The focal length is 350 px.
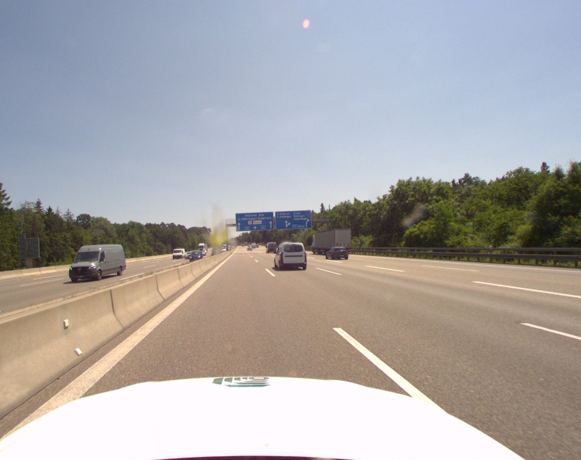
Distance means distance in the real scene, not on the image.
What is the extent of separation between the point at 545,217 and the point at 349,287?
25.7m

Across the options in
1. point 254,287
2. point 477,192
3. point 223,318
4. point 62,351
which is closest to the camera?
point 62,351

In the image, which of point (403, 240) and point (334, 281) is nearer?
point (334, 281)

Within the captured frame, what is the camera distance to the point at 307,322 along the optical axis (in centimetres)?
691

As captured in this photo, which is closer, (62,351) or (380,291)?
(62,351)

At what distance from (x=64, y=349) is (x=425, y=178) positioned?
63.5 m

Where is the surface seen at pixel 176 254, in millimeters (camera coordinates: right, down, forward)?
(-25484, 5304, 73348)

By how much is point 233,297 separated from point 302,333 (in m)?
4.77

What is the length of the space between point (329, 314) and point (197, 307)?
3338 mm

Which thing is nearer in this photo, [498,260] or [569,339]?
[569,339]

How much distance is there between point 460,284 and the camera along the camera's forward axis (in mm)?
13619

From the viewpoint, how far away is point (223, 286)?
1324 cm

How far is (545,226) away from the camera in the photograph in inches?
1223

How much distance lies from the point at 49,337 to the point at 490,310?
8.76 meters

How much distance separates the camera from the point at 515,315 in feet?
25.6

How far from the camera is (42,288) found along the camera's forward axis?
18136 millimetres

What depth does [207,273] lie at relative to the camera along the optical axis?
20.1 meters

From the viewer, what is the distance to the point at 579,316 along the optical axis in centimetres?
779

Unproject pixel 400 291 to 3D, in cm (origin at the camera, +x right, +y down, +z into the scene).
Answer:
(337, 197, 1167)

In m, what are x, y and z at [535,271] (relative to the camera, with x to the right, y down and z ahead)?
(11.89, 2.08, 19.33)

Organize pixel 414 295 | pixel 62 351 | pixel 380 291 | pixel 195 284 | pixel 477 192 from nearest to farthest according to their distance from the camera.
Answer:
pixel 62 351 → pixel 414 295 → pixel 380 291 → pixel 195 284 → pixel 477 192

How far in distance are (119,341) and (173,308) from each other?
3076 mm

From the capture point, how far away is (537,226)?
31.6 m
